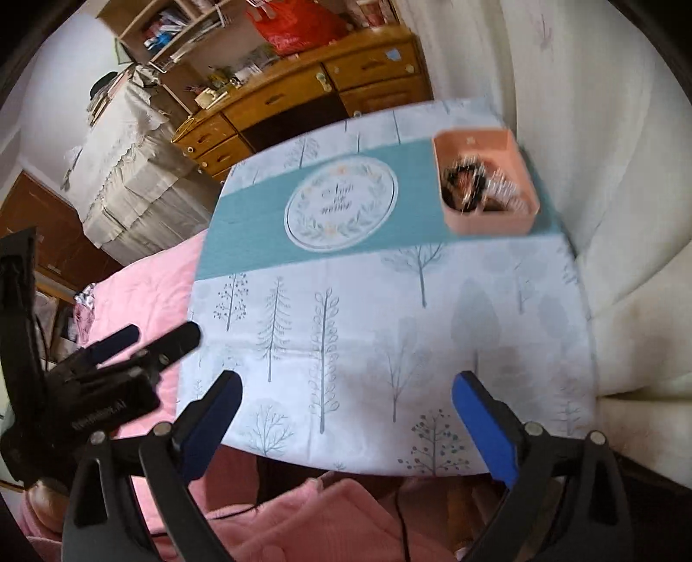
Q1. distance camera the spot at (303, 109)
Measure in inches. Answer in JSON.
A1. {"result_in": 35.6}

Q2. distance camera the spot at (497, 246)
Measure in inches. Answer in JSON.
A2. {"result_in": 11.8}

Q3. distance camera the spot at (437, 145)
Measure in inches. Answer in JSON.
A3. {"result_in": 13.9}

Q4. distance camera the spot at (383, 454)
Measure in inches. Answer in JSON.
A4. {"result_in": 10.4}

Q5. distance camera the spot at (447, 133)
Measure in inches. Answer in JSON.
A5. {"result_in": 13.4}

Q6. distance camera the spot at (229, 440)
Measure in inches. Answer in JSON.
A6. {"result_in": 13.5}

